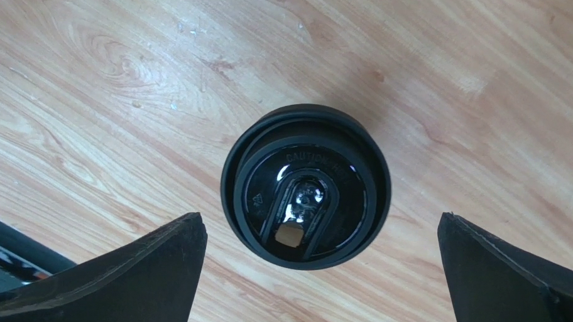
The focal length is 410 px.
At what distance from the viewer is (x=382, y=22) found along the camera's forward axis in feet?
0.901

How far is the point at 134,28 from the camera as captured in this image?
0.957 ft

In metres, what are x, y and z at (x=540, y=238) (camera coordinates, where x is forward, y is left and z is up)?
(0.305, -0.204, -0.063)

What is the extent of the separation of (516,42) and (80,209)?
1.148ft

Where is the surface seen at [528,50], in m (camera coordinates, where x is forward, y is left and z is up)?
(0.270, -0.169, 0.077)

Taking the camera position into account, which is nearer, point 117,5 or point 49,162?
point 117,5

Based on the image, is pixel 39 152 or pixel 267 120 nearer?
pixel 267 120

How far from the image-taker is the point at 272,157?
0.198 meters

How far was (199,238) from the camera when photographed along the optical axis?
14.4 cm

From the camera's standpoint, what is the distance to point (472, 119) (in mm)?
286

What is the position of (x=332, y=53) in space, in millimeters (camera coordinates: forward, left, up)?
(283, -33, 75)

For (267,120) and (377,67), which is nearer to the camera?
(267,120)

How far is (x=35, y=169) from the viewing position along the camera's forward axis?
0.327 meters

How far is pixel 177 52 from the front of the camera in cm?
29.3

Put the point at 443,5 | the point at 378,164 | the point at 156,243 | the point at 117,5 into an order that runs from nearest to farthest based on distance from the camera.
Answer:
the point at 156,243
the point at 378,164
the point at 443,5
the point at 117,5

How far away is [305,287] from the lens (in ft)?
1.099

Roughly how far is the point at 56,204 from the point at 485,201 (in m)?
0.337

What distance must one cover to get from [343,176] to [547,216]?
0.684 ft

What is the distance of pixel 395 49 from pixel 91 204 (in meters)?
0.260

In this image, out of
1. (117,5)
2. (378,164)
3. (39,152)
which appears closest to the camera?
(378,164)

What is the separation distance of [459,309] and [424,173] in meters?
0.191

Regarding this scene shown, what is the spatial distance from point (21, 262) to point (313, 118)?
0.310m

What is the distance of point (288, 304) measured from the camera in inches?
13.40
